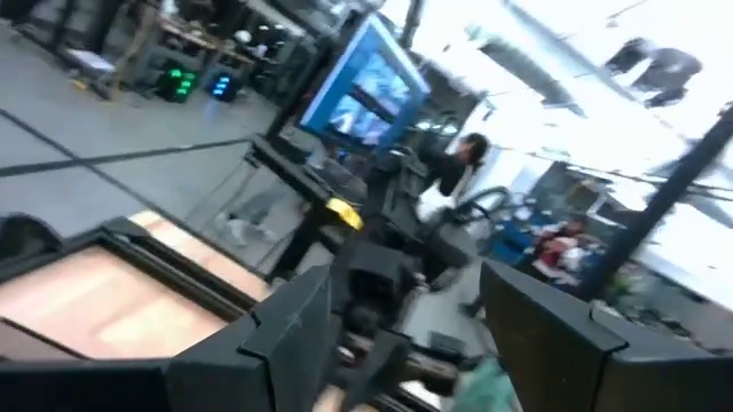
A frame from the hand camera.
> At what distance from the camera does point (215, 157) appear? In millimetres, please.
3745
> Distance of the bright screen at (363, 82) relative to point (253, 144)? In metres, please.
0.429
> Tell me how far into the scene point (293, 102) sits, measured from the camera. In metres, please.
1.261
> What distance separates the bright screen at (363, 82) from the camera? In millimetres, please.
1267
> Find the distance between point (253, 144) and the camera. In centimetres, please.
125.1
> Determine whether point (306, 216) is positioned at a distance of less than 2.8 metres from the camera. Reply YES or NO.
YES
